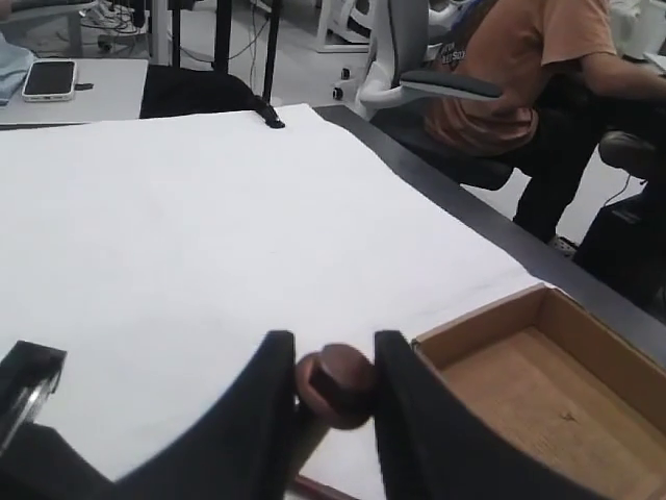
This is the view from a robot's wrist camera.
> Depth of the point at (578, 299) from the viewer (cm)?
49.1 centimetres.
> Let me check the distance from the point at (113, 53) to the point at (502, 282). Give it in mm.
2691 millimetres.
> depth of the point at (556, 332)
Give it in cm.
42.8 centimetres.
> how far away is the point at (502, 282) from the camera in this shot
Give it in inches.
19.2 inches.
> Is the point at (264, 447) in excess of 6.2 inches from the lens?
No.
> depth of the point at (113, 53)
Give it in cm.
264.5 centimetres.
